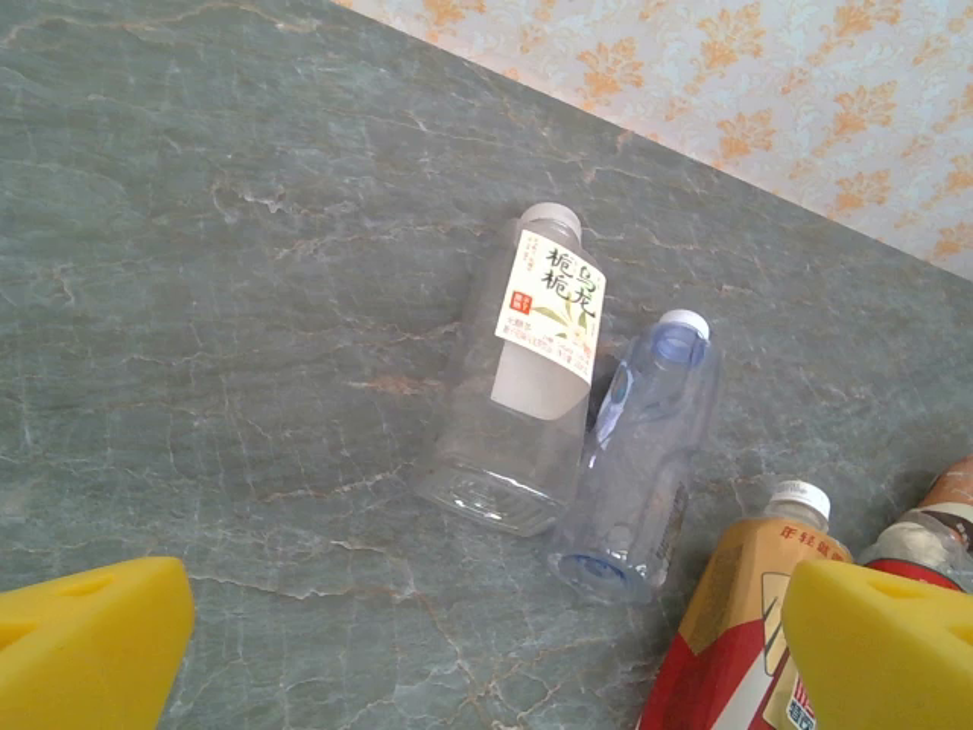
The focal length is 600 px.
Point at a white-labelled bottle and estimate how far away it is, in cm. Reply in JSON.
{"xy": [497, 464], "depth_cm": 25.3}
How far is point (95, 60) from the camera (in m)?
0.330
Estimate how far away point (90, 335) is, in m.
0.259
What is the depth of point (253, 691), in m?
0.220
